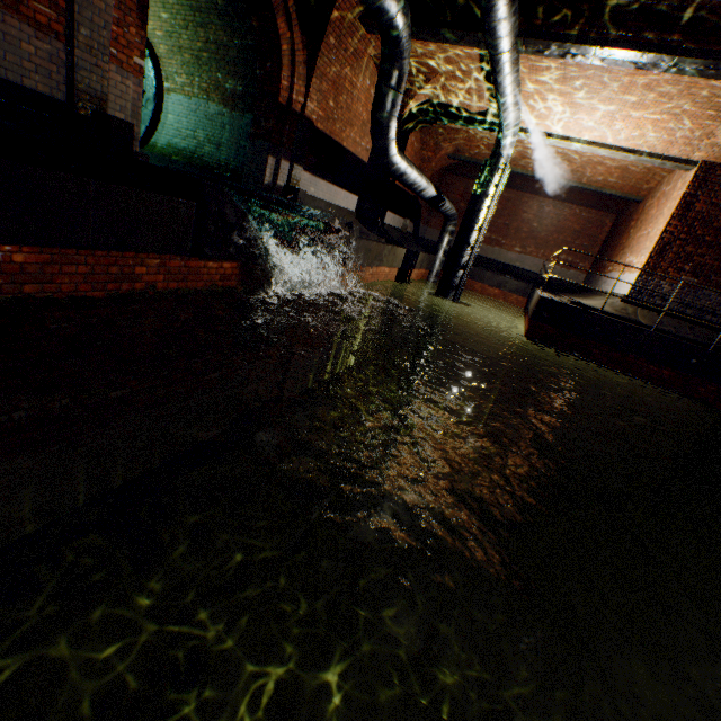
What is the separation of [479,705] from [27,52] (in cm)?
1033

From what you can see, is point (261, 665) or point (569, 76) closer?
point (261, 665)

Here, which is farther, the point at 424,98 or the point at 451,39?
the point at 424,98

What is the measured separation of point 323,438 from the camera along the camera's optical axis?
30.5 feet

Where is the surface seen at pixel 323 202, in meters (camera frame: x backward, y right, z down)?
(-11.13, -1.13, -4.89)

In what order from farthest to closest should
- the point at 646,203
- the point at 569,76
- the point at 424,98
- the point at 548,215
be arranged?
the point at 548,215, the point at 646,203, the point at 424,98, the point at 569,76

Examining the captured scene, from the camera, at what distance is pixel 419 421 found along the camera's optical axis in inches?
476

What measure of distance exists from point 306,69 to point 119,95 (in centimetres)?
472

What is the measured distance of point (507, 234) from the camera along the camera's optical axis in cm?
2069

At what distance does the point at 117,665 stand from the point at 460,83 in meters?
14.1

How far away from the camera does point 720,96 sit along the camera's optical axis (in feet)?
24.0

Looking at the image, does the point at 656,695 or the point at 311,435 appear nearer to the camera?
the point at 656,695

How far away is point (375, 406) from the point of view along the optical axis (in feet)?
39.6

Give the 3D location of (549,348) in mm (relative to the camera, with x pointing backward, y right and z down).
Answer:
(-9602, 5026, -315)

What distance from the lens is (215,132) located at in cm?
986

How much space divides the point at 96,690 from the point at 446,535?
6.36m

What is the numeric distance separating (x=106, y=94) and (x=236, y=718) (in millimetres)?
8336

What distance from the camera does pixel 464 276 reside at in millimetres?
12484

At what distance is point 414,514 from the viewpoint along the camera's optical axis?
27.6 ft

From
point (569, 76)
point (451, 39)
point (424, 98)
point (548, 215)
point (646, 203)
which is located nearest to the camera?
point (451, 39)

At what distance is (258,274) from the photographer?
6.39 meters

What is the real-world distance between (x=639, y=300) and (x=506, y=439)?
18.7 ft

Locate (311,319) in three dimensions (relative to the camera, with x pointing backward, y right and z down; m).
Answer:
(-8.81, -1.20, -1.01)
